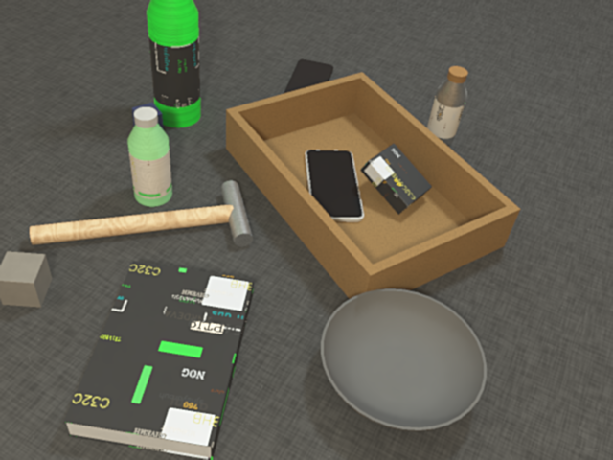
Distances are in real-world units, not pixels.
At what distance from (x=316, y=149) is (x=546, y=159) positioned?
15.63 inches

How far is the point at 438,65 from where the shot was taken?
131.7 cm

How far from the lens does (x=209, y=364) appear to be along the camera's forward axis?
2.460ft

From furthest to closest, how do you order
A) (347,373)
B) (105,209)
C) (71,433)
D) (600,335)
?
(105,209), (600,335), (347,373), (71,433)

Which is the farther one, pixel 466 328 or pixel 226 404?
pixel 466 328

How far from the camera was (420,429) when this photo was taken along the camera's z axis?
2.297 ft

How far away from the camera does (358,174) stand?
1.052 meters

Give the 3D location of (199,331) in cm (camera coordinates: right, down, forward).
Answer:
(-12.6, 11.9, 78.1)

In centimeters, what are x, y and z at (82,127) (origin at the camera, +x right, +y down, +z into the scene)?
(-36.4, -16.6, 107.8)

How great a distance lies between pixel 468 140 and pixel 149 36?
55.6cm

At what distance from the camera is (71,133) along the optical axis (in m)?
1.065

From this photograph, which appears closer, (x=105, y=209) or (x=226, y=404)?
(x=226, y=404)

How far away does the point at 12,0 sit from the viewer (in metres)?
1.346

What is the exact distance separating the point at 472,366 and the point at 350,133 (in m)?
0.489

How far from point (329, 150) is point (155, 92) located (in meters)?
0.297

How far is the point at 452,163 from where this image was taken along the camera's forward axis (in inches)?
38.96

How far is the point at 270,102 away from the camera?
104.6cm

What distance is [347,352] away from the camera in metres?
0.803

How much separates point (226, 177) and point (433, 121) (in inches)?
14.26

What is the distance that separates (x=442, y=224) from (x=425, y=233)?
0.035 m

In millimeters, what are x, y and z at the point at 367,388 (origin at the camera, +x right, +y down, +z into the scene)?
(71, 186, 777)

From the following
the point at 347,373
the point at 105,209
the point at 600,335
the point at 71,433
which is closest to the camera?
the point at 71,433

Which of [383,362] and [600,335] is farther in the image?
[600,335]
